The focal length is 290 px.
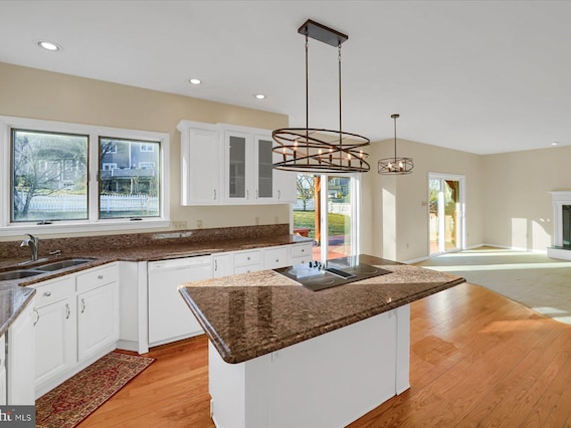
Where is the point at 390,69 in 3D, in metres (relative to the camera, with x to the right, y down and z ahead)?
(1.06, -1.46, 2.97)

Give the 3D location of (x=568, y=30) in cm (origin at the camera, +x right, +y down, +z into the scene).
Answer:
(221, -144, 229)

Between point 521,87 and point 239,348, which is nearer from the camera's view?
point 239,348

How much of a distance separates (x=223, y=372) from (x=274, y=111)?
3525mm

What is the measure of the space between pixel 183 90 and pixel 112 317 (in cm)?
257

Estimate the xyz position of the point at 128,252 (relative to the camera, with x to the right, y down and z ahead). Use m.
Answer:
(-1.63, 0.40, 3.06)

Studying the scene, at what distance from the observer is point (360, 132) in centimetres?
557

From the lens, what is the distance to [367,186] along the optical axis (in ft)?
21.0

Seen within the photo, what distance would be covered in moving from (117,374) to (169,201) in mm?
1845

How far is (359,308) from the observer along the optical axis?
1508mm

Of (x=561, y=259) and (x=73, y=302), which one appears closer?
(x=73, y=302)

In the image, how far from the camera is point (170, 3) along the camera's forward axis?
6.56 ft

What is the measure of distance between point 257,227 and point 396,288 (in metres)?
2.65

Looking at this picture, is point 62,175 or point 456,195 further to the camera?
point 456,195

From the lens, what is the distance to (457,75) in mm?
3116

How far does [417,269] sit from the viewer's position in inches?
91.0

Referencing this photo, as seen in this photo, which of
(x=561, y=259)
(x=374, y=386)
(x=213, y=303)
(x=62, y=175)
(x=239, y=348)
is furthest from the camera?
(x=561, y=259)

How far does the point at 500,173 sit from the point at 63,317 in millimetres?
9697

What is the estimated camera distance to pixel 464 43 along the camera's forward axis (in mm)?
2482

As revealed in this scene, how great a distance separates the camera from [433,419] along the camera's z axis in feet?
6.54

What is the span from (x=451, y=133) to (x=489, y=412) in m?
5.03

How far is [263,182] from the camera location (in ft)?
13.0

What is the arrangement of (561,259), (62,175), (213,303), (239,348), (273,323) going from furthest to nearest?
(561,259)
(62,175)
(213,303)
(273,323)
(239,348)
